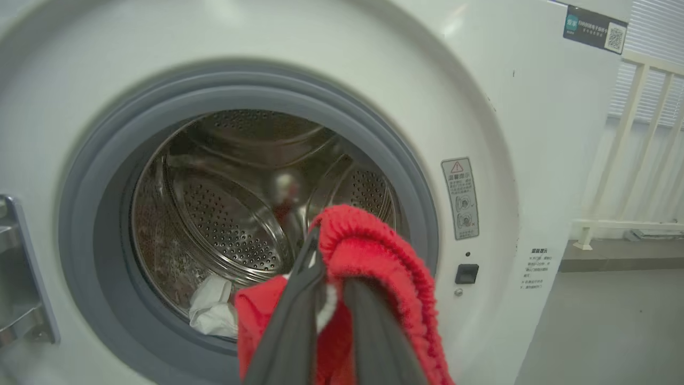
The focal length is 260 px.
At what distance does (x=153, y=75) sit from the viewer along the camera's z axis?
17.9 cm

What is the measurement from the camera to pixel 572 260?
1.273 meters

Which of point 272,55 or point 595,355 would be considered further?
point 595,355

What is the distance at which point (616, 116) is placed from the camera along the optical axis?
1.265 meters

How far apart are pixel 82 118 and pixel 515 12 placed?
32.7 cm

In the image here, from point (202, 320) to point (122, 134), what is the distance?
23.1 cm

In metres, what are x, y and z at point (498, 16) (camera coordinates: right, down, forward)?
(0.113, -0.139, 0.182)

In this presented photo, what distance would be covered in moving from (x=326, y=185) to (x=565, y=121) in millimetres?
423

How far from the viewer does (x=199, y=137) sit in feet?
1.708

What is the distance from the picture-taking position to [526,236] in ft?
0.811

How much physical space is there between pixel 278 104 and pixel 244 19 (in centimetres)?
6.0

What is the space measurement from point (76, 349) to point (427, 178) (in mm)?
368

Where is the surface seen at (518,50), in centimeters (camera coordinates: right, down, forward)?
(13.4, -12.0, 19.1)

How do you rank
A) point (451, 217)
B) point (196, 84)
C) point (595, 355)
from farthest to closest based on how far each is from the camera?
1. point (595, 355)
2. point (451, 217)
3. point (196, 84)

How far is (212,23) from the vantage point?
17.4 cm

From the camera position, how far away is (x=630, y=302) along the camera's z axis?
1060 mm

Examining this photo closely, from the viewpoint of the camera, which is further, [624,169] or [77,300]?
[624,169]

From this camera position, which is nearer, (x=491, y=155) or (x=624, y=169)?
(x=491, y=155)

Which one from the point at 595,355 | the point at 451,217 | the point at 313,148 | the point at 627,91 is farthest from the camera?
the point at 627,91

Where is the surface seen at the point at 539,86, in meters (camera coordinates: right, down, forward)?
(0.158, -0.097, 0.203)

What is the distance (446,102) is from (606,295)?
1491 mm

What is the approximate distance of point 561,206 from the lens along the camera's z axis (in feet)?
0.797

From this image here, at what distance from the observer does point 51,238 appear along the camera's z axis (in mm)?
200
